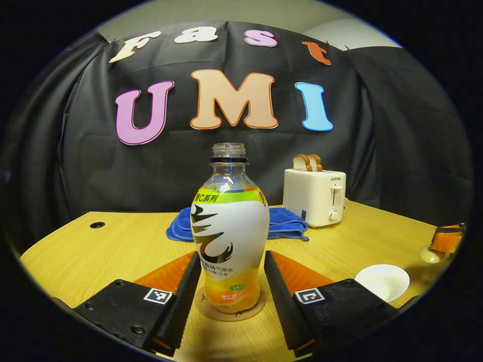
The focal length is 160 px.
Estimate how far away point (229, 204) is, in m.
0.105
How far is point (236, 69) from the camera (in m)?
0.485
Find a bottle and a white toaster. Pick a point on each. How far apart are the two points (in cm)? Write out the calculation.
Bottle: at (230, 211), depth ≈ 10.4 cm
White toaster: at (313, 189), depth ≈ 35.1 cm
Difference across the image ≈ 19.5 cm
Depth difference = 35.1 − 10.4 = 24.7 cm
Straight-line distance = √(difference across the image² + depth difference²) = √(19.5² + 24.7²) = 31.5 cm
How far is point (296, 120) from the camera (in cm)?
57.6
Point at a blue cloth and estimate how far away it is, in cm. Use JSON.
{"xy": [288, 227], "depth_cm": 34.1}
